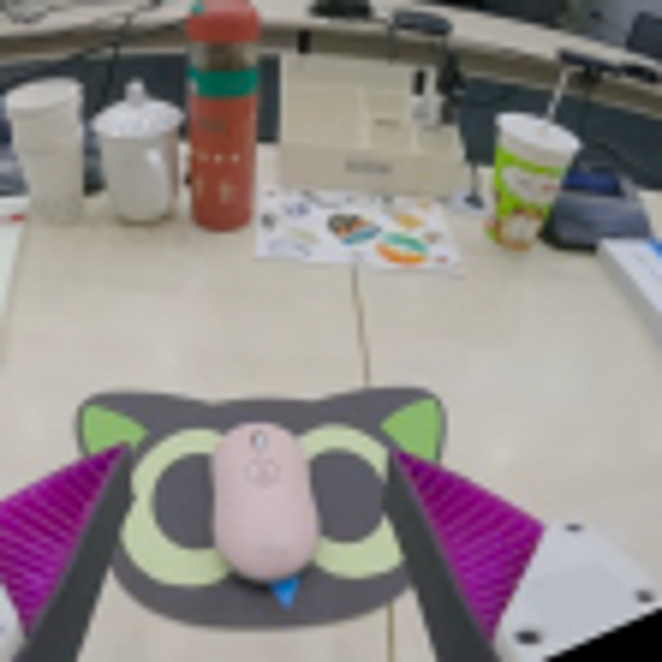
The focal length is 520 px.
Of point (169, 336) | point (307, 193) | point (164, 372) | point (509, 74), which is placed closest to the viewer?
point (164, 372)

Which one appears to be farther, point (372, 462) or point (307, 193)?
point (307, 193)

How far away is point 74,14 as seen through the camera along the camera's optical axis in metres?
1.407

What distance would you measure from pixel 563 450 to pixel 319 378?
0.196 meters

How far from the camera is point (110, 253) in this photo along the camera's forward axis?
0.463 meters

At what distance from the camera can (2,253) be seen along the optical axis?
0.426 m

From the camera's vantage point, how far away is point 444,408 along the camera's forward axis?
37.7 centimetres

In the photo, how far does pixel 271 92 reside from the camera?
190.8 cm

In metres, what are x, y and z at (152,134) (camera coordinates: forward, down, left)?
(0.430, -0.177, 0.160)

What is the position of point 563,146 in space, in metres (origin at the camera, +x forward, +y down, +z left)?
(0.456, -0.172, -0.236)

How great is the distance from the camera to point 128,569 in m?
0.258

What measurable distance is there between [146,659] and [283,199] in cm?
47.4

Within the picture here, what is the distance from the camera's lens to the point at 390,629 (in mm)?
258

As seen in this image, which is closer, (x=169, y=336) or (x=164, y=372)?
(x=164, y=372)

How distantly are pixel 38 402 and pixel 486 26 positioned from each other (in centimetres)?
202.8

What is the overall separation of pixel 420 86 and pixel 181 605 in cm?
61.2

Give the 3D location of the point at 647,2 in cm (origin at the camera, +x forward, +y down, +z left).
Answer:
(278.6, -230.4, -254.7)

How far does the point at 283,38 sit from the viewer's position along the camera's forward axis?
4.644ft

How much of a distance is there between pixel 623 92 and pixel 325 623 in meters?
1.951

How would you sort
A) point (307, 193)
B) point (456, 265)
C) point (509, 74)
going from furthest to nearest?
1. point (509, 74)
2. point (307, 193)
3. point (456, 265)

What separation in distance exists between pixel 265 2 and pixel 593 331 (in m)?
1.681

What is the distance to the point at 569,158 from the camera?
46.2 cm

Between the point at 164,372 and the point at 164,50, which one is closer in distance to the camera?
the point at 164,372
